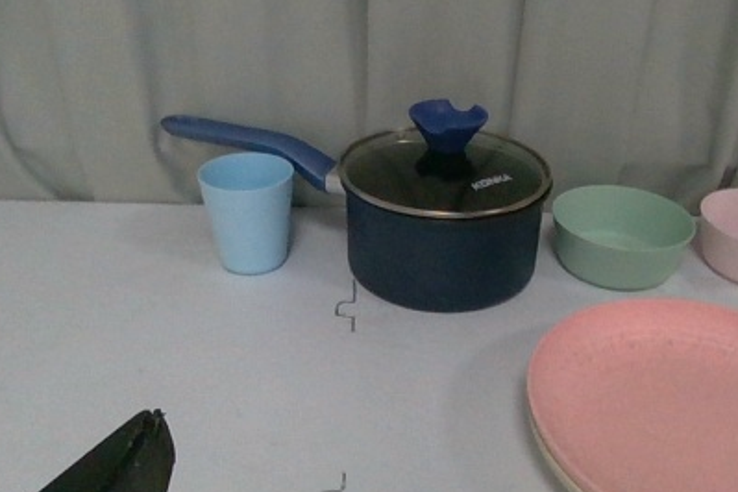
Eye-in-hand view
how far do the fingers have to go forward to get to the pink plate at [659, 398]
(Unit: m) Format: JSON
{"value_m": 0.289}
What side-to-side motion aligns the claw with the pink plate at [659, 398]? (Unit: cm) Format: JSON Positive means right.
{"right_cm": 16.5}
